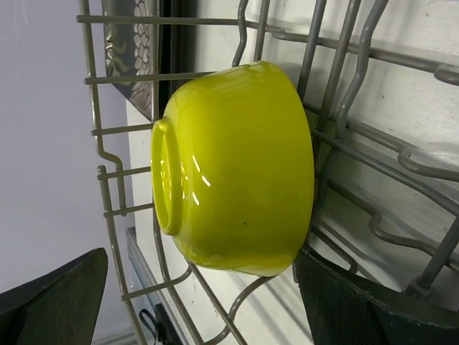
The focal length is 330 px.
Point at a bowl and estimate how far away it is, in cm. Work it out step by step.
Location: (202, 260)
Edges: (228, 70), (237, 271)
Size in pixels = √((237 - 228)² + (271 - 70)²) = 201 px
True size ≈ 9.0 cm
Distance = focal length × true size / size in pixels = 330 × 9.0 / 201 = 14.8 cm
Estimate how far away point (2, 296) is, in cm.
9.2
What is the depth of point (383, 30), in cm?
11.9
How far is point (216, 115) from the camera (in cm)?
12.8
